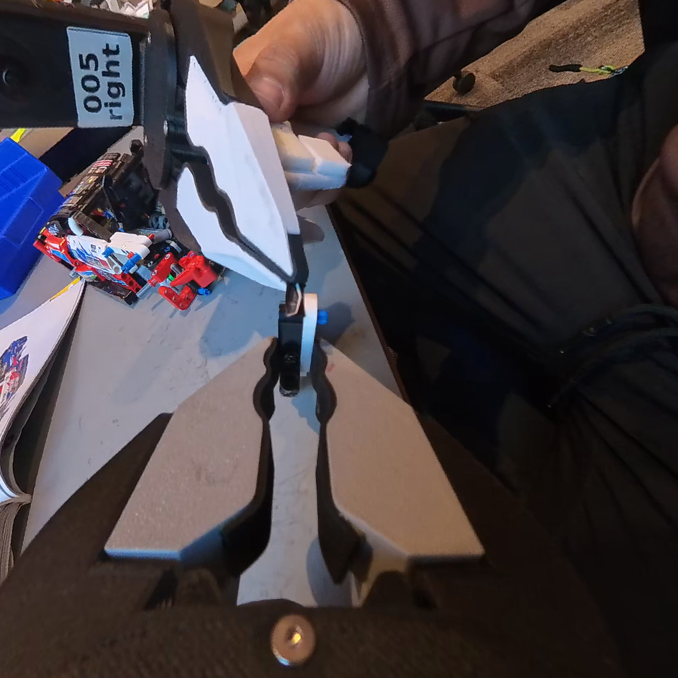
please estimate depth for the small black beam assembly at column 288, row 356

about 125 millimeters

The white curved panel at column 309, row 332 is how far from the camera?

about 118 millimeters

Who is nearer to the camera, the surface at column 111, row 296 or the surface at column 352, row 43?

the surface at column 352, row 43

